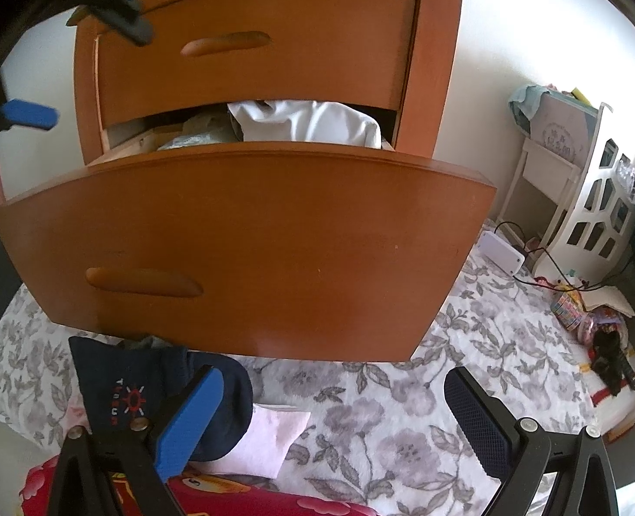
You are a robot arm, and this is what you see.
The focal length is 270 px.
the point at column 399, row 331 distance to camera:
6.2 inches
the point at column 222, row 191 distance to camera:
4.1 inches
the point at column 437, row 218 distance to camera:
4.3 inches
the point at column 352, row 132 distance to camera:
9.7 inches
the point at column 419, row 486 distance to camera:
7.3 inches
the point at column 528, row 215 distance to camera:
25.4 inches
